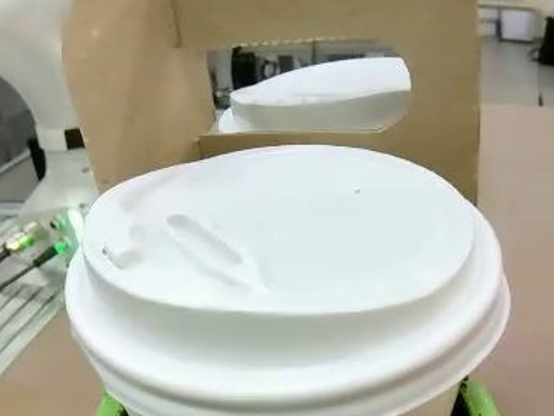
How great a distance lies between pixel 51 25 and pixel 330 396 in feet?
1.915

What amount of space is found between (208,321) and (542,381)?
0.887ft

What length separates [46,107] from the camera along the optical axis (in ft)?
1.960

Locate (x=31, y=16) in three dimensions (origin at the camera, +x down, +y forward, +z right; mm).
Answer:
(-206, 528, -254)

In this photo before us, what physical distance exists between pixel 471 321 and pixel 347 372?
0.021 metres

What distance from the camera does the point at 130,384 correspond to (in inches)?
3.07

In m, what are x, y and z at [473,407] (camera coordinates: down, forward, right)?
(0.044, 0.116, 0.045)

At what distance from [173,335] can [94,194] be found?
60.4cm

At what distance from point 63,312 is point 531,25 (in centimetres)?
557.1

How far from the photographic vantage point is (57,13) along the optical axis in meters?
0.551

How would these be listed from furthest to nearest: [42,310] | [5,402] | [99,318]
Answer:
[42,310]
[5,402]
[99,318]

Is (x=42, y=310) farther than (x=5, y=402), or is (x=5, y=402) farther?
(x=42, y=310)

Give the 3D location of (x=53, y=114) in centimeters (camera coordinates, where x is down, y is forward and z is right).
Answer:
(-11.0, 60.4, -25.5)

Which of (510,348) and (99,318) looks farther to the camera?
(510,348)

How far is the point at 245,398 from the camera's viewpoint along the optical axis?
0.070 m

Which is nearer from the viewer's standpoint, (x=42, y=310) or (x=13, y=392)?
(x=13, y=392)

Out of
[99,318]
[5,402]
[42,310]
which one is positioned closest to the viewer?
[99,318]

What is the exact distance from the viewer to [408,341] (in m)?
0.075

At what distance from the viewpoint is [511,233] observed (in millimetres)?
422

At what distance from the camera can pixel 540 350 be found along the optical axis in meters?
0.301

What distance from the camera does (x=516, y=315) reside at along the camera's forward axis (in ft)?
1.093

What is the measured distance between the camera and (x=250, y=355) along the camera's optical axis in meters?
0.074

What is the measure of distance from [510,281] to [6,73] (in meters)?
0.538
